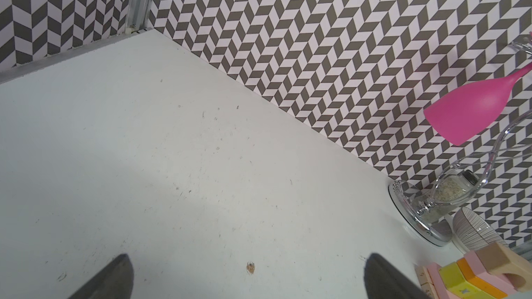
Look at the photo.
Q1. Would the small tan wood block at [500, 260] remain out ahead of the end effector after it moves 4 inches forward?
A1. yes

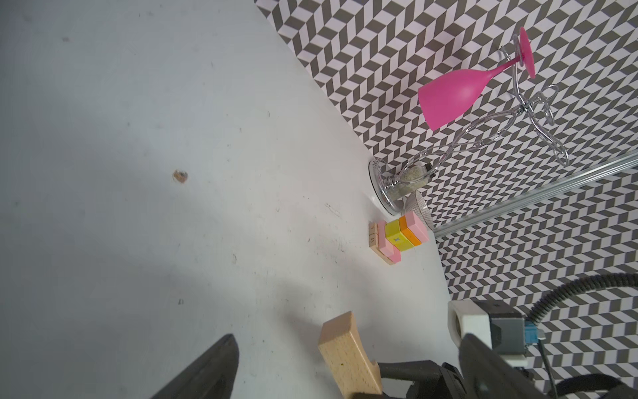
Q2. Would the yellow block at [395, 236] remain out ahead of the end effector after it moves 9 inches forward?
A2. yes

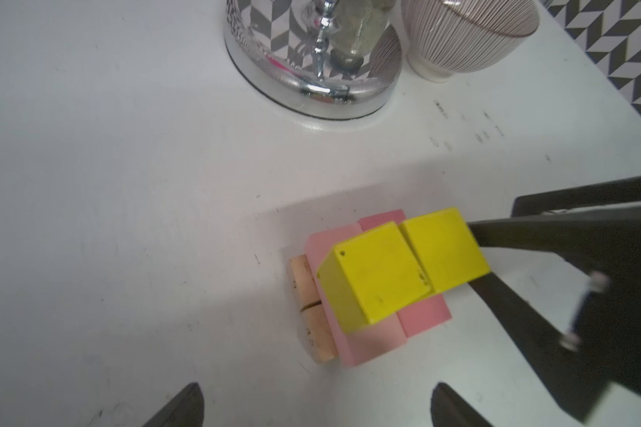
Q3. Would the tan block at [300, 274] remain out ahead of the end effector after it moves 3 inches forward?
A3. no

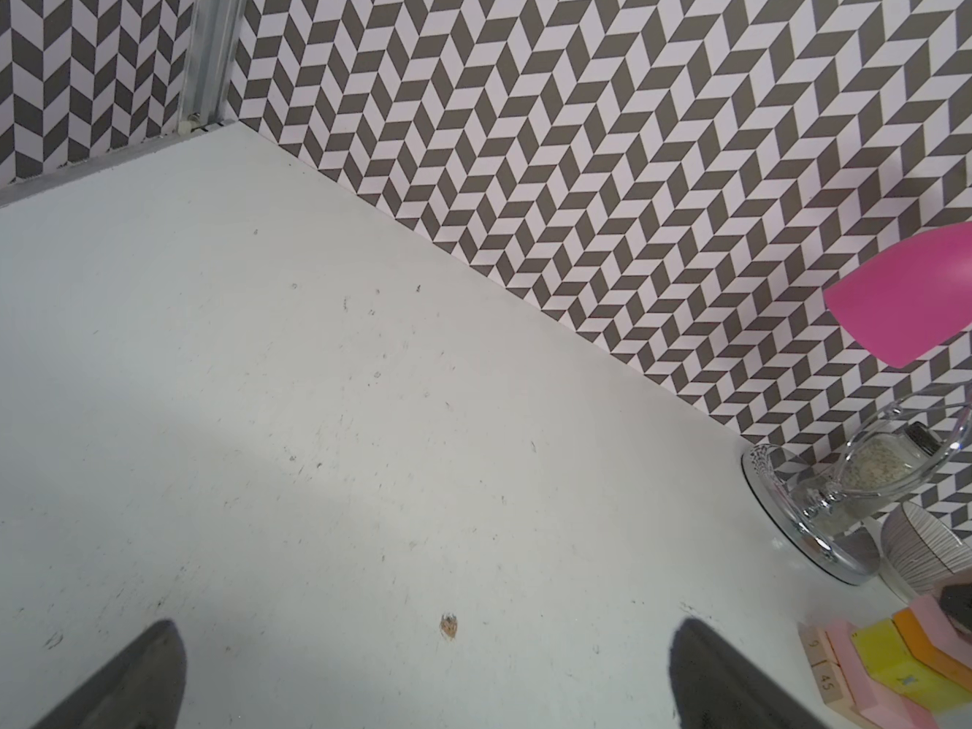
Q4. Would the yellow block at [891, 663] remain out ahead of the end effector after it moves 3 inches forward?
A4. yes

